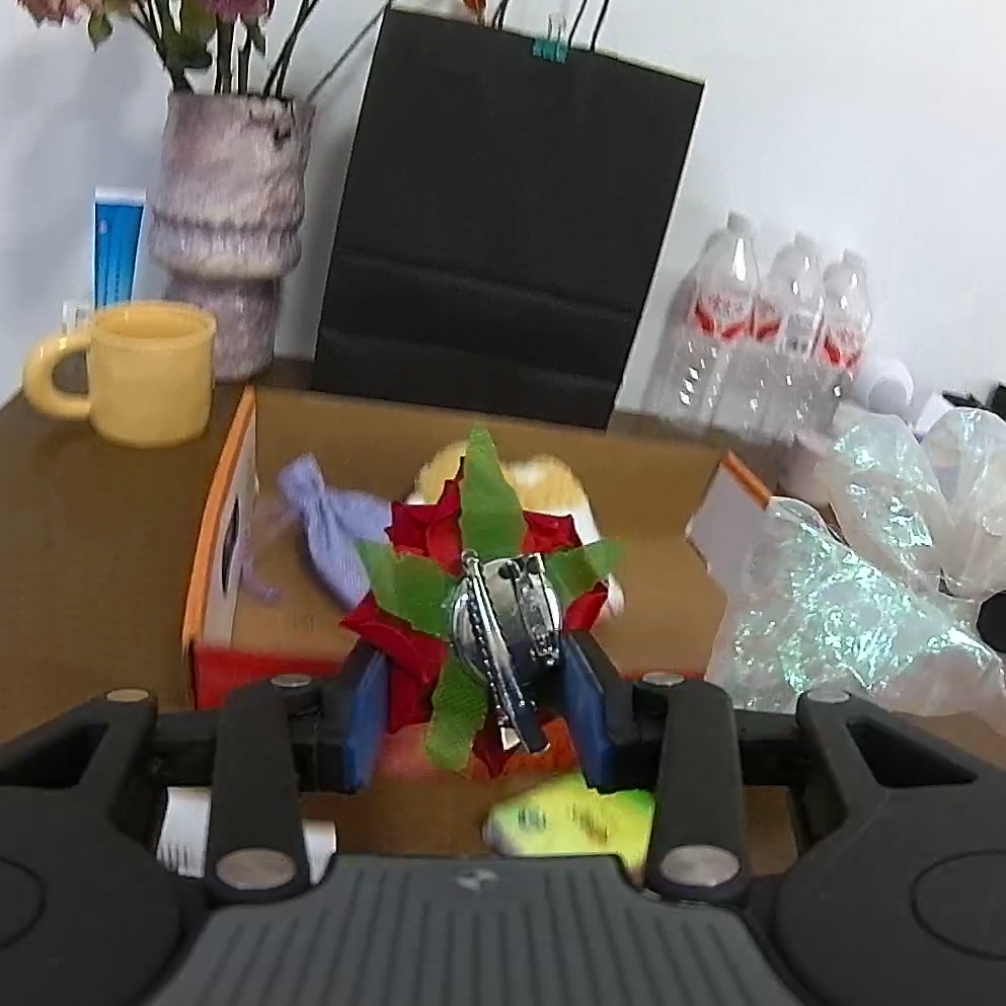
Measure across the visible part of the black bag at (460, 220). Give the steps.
Real span ≈ 25.0 cm
Endpoints: (343, 193), (654, 265)
Apparent span = √((654 - 343)² + (265 - 193)²) = 319 px
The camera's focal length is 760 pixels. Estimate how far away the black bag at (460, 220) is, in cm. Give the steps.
Distance from the camera = focal length × real span / apparent span = 760 × 25.0 / 319 = 59.6 cm
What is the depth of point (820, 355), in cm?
72.0
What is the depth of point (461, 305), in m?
0.591
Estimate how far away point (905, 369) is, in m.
0.732
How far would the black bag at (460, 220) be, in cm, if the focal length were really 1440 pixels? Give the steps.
Distance from the camera = focal length × real span / apparent span = 1440 × 25.0 / 319 = 112.9 cm
